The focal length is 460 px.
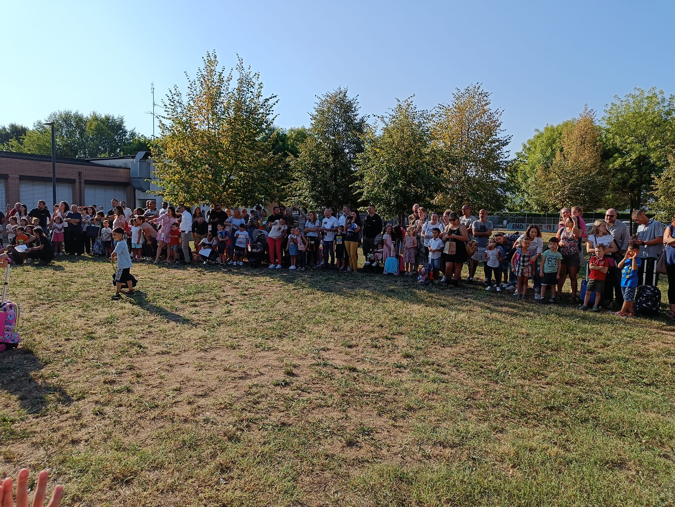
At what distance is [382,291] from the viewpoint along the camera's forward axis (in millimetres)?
10508

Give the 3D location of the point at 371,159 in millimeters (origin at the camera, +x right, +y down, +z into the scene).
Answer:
(1501, -4141, 20438)

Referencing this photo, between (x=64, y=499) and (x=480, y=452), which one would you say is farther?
(x=480, y=452)

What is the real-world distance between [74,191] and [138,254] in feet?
68.4

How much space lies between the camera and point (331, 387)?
5.17 meters

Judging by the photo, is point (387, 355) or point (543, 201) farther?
point (543, 201)

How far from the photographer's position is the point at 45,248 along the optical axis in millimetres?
13898

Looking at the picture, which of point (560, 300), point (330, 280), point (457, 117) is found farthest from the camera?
point (457, 117)

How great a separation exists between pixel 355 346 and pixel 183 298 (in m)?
4.47

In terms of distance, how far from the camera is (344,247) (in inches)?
526

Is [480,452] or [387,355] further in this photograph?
[387,355]

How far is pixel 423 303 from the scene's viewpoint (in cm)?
938

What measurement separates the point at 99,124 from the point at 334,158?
190 feet

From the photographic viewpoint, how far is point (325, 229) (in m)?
13.6

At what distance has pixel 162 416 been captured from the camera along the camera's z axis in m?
4.42

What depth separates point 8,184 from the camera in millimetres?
28016

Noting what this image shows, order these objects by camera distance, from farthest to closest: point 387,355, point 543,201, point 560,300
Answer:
point 543,201 → point 560,300 → point 387,355

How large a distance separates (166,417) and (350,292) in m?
6.26

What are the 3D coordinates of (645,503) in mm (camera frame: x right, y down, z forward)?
(2115, 1713, 3186)

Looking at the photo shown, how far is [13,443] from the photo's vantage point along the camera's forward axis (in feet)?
12.8

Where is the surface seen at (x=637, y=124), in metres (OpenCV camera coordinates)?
(23.33, -10.02, 36.06)

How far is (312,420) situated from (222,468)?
1041 millimetres

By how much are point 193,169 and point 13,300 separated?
9.15 metres
